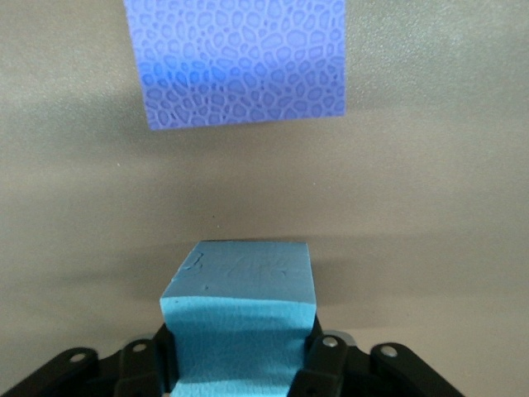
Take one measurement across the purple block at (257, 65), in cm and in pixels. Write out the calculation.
Actual size ≈ 5.7 cm
Opposite edges: (136, 65), (345, 65)
Size in the image = 345 − 136 = 209 px
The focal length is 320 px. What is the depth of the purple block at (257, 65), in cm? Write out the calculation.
Depth = focal length × actual size ÷ size in the image = 320 × 5.7 ÷ 209 = 8.7 cm
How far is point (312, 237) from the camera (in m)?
0.168
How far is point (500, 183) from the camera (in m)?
0.152
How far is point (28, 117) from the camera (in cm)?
15.5
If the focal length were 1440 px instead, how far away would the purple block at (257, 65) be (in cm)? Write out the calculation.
Depth = focal length × actual size ÷ size in the image = 1440 × 5.7 ÷ 209 = 39.3 cm
